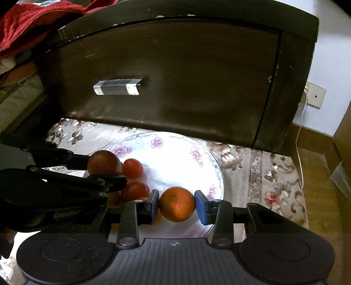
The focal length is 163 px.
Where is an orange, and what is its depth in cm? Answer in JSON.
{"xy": [176, 203], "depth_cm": 12.2}
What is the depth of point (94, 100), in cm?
28.3
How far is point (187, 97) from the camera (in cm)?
22.3
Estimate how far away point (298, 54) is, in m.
0.120
